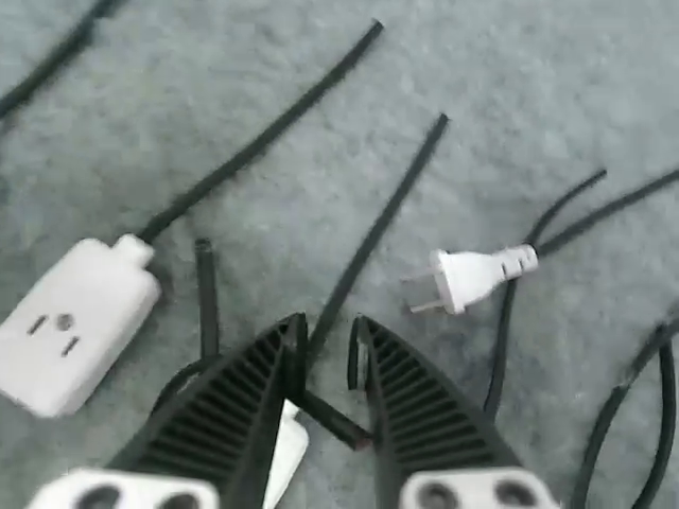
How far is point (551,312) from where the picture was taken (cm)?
approx. 20.0 cm
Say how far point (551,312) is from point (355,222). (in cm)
approx. 9.0 cm
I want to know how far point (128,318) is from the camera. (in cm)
approx. 15.0 cm
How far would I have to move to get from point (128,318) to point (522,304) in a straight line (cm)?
approx. 14.9 cm
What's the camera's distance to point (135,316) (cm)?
approx. 15.4 cm
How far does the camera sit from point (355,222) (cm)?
approx. 19.5 cm
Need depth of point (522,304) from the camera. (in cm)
approx. 19.9 cm
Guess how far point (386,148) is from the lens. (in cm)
approx. 20.7 cm
